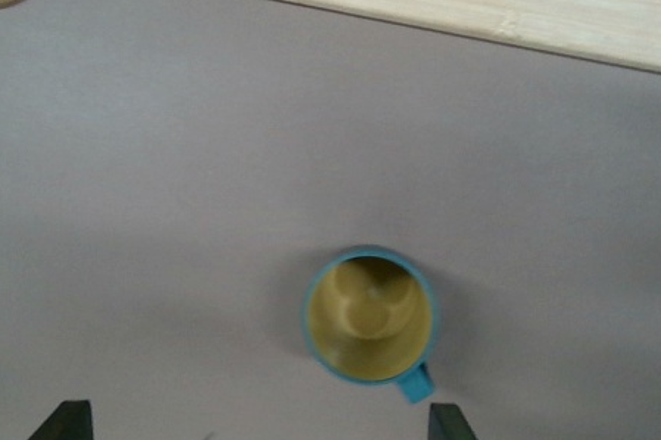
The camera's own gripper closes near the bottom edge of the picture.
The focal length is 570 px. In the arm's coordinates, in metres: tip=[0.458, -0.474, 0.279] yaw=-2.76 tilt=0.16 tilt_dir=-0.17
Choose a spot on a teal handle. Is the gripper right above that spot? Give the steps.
Teal handle: at (417, 386)
Going straight down, the gripper lands at: (334, 297)
Error right in the picture ≈ 0.060 m
Error up in the picture ≈ -0.057 m
Picture right, in the arm's axes = (cos(yaw), sin(yaw)) = (cos(-2.76), sin(-2.76)) = (-0.928, -0.372)
Picture up, in the arm's axes = (-sin(yaw), cos(yaw)) = (0.372, -0.928)
Move = error right × picture right + error up × picture up = 0.060 × (-0.928, -0.372) + (-0.057) × (0.372, -0.928) = (-0.077, 0.031) m
New position = tip + move = (0.458, -0.474) + (-0.077, 0.031) = (0.381, -0.443) m
Length of the move = √((-0.077)² + 0.031²) = 0.083 m
Lined up (within 0.02 m)? 0.083 ≥ 0.02, so no
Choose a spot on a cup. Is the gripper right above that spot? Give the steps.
Cup: at (368, 309)
Going straight down, the gripper lands at: (334, 297)
Error right in the picture ≈ 0.026 m
Error up in the picture ≈ -0.009 m
Picture right, in the arm's axes = (cos(yaw), sin(yaw)) = (cos(-2.76), sin(-2.76)) = (-0.928, -0.372)
Picture up, in the arm's axes = (-sin(yaw), cos(yaw)) = (0.372, -0.928)
Move = error right × picture right + error up × picture up = 0.026 × (-0.928, -0.372) + (-0.009) × (0.372, -0.928) = (-0.027, -0.001) m
New position = tip + move = (0.458, -0.474) + (-0.027, -0.001) = (0.431, -0.475) m
Length of the move = √((-0.027)² + (-0.001)²) = 0.027 m
Lined up (within 0.02 m)? 0.027 ≥ 0.02, so no
